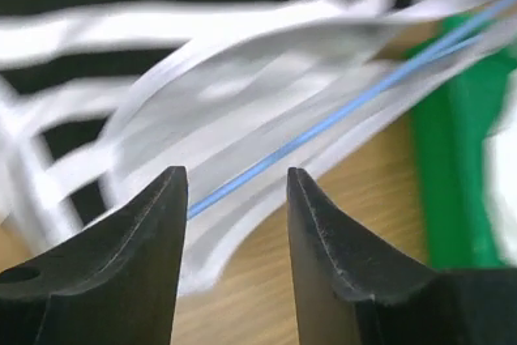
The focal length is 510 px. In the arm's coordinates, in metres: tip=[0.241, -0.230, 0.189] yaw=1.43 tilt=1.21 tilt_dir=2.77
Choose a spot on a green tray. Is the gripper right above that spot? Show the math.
Green tray: at (453, 120)
Going straight down, the gripper lands at: (92, 218)
Offset right in the picture: about 0.241 m
Offset up in the picture: about 0.076 m
Picture right, in the arm's axes = (cos(yaw), sin(yaw)) = (cos(1.43), sin(1.43)) = (0.140, 0.990)
Picture up, in the arm's axes = (-sin(yaw), cos(yaw)) = (-0.990, 0.140)
Move = offset right * picture right + offset up * picture up = 0.241 * (0.140, 0.990) + 0.076 * (-0.990, 0.140) = (-0.042, 0.249) m
New position = tip + move = (0.241, -0.230) + (-0.042, 0.249) = (0.199, 0.019) m
Length of the move = sqrt((-0.042)^2 + 0.249^2) = 0.253 m
Lined up (within 0.02 m)? 0.253 >= 0.02, so no
